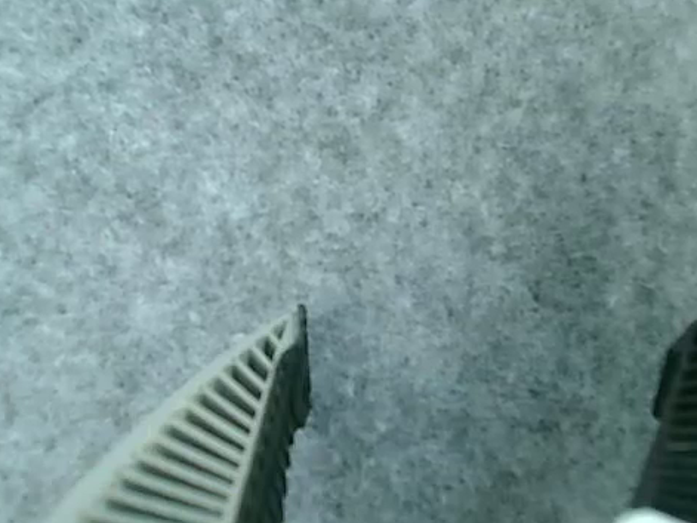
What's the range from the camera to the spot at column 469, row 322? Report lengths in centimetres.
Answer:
14.4cm
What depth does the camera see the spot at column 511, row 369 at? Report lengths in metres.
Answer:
0.146m
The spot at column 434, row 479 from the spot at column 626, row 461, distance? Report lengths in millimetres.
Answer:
44mm
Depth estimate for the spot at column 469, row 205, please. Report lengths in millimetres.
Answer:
143mm
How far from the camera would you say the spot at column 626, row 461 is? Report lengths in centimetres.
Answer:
15.0cm
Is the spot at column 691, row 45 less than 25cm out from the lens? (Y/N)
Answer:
Y
